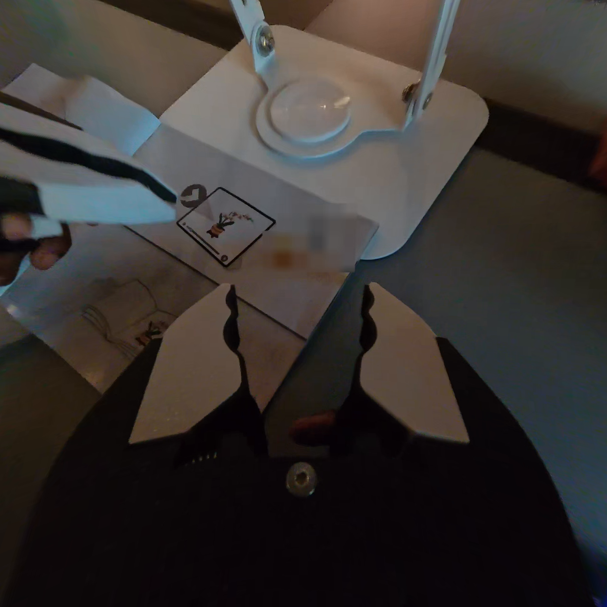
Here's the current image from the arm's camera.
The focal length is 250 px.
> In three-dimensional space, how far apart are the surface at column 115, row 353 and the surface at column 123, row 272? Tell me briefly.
Around 5.5 centimetres, point to point.
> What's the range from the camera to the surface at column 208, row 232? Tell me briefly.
The camera is 17.3 centimetres from the surface at column 208, row 232.
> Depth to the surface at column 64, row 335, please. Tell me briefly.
16.0 centimetres from the camera.
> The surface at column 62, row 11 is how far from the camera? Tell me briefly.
Estimated at 28.0 centimetres.
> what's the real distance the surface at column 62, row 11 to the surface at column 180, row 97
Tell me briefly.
Around 22.1 centimetres, point to point.
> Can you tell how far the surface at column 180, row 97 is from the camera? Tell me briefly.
Approximately 22.1 centimetres.
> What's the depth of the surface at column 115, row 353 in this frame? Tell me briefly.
Depth: 15.3 centimetres.
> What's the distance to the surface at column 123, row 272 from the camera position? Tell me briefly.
About 17.0 centimetres.
